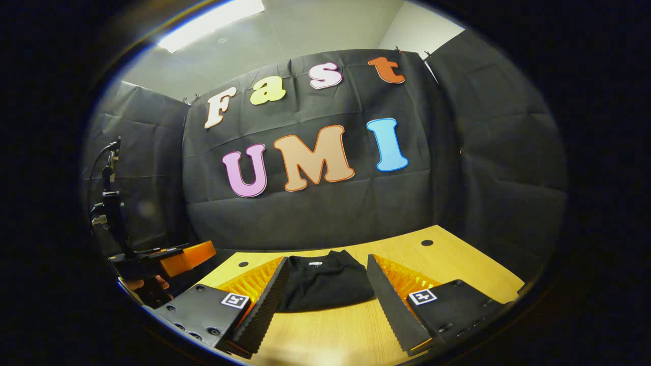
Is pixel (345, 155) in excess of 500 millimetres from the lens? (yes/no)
yes
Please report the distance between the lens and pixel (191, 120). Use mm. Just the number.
826
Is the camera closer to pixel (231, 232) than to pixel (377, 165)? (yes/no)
no
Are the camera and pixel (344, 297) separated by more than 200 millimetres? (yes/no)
yes
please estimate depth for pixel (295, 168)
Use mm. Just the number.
776
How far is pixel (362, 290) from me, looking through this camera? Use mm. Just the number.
410
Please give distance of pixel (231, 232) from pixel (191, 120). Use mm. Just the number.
987
